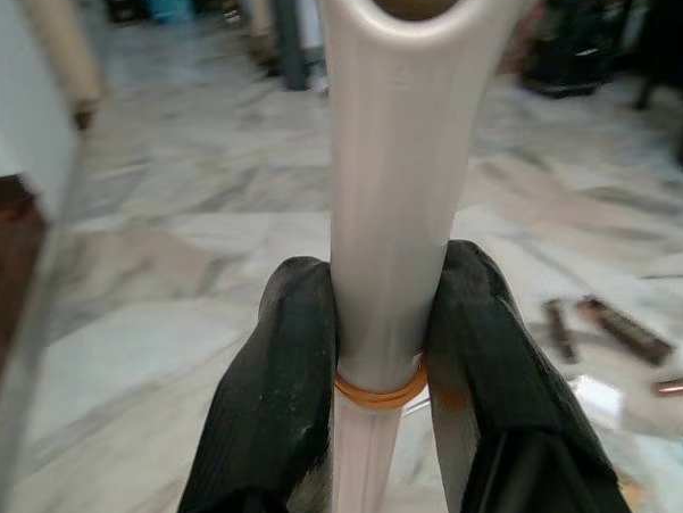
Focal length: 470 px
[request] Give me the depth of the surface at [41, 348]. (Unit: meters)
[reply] 1.033 m
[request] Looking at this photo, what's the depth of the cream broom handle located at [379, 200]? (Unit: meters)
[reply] 0.070 m
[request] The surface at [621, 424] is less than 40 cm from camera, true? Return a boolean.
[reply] false
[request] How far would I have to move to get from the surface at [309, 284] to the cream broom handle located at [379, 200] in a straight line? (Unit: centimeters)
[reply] 2.1 cm
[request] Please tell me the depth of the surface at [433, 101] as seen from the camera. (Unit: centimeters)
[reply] 6.0 cm
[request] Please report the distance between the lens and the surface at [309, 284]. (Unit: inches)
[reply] 3.2 in
